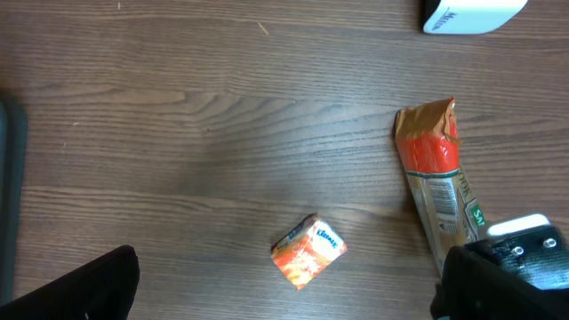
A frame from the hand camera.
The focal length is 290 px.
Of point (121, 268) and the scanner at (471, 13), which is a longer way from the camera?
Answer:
The scanner at (471, 13) is the more distant one.
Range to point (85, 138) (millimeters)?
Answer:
I'd estimate 345 mm.
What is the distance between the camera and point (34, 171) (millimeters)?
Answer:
The depth is 346 mm.
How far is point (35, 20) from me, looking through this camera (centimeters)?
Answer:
34.1 cm, roughly.
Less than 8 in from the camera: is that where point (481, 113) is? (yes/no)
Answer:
no
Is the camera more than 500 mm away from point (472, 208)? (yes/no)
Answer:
no
